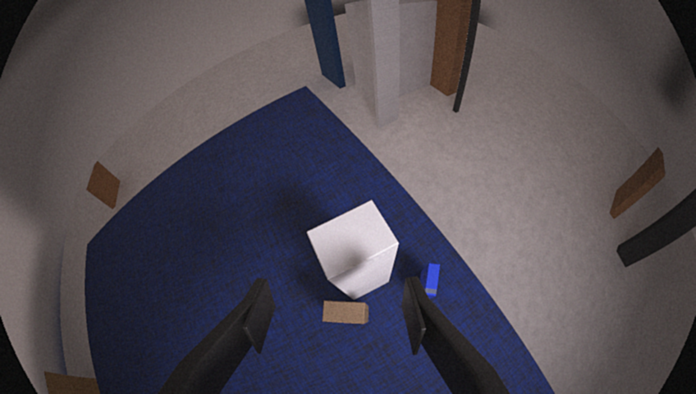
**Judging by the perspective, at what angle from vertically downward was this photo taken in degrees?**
31 degrees

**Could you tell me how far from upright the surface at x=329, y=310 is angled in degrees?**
90 degrees

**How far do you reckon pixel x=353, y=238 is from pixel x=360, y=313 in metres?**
0.10 m

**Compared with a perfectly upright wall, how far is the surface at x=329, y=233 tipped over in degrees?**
90 degrees

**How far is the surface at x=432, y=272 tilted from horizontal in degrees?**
1 degree

